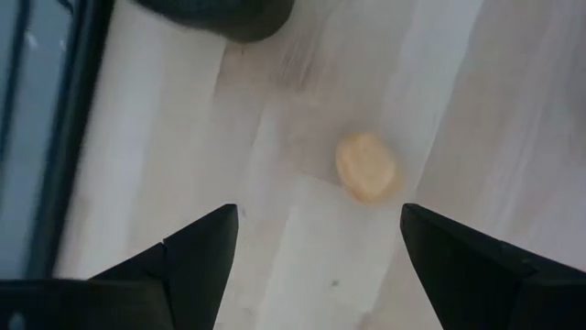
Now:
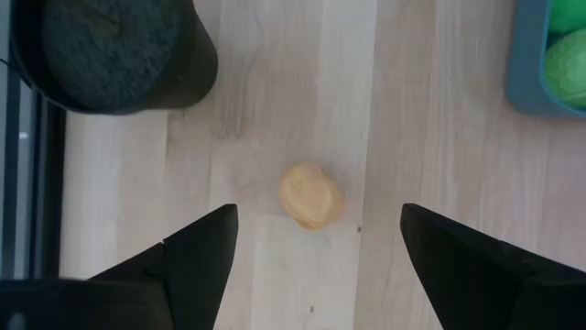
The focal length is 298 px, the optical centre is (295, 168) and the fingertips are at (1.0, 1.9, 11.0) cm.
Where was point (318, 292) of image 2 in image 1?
[346, 268]
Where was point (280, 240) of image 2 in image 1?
[322, 207]
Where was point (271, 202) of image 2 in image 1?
[320, 166]
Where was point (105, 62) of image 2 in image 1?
out of view
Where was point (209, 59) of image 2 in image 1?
out of view
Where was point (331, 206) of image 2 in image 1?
[390, 181]
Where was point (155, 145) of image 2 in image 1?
[204, 78]
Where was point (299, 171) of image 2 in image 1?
[364, 141]
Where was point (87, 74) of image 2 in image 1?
out of view
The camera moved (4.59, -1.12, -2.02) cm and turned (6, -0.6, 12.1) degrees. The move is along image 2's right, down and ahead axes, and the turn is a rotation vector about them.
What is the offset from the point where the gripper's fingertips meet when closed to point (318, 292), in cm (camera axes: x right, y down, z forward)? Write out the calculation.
Same point in image 1: (346, 268)
Lens distortion: small
Without the rotation = (346, 268) rotated by (-6, 0.6, -12.1) degrees = (375, 290)
Parallax in x = 375 − 318 = 57 px
Pixels from centre = 375 − 295 = 80 px
Depth = (focal length × move right − pixels from centre × move ahead) ÷ parallax = (298 × 4.59 − 80 × (-2.02)) ÷ 57 = (1367.82 − (-161.6)) ÷ 57 = 1529.42 ÷ 57 = 26.8 cm
Right of the camera ≈ 2.1 cm
Down from the camera ≈ 11.3 cm
From the fingertips = (right, down, depth) − fingertips = (2.1, 11.3, 26.8) − (1.0, 1.9, 11.0) = (1.1, 9.4, 15.8) cm
Between the fingers? no
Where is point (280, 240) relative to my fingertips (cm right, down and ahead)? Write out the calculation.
Same point in image 1: (322, 207)
Lens distortion: small
Without the rotation = (322, 207) rotated by (-6, 0.6, -12.1) degrees = (337, 232)
Parallax in x = 337 − 280 = 57 px
Pixels from centre = 337 − 295 = 42 px
Depth = (focal length × move right − pixels from centre × move ahead) ÷ parallax = (298 × 4.59 − 42 × (-2.02)) ÷ 57 = (1367.82 − (-84.84)) ÷ 57 = 1452.66 ÷ 57 = 25.5 cm
Right of the camera = (x − centre x) × depth ÷ focal length = (280 − 295) × 25.5 ÷ 298 = -1.3 cm
Down from the camera = (y − centre y) × depth ÷ focal length = (240 − 168) × 25.5 ÷ 298 = 6.2 cm
From the fingertips = (right, down, depth) − fingertips = (-1.3, 6.2, 25.5) − (1.0, 1.9, 11.0) = (-2.3, 4.3, 14.5) cm
Between the fingers? no
